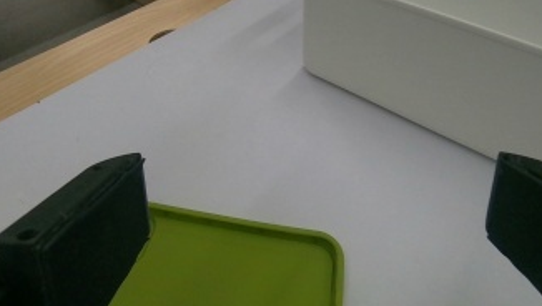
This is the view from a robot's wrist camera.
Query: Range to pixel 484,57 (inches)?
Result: Depth: 8.4 inches.
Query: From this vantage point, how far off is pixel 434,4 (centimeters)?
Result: Somewhere near 29.6 centimeters.
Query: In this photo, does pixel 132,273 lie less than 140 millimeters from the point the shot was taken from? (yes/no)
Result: no
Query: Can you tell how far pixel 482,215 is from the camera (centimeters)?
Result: 23.2 centimeters, roughly.
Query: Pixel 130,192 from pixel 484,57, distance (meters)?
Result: Looks like 0.219 meters.
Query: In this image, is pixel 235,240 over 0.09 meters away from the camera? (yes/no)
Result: yes
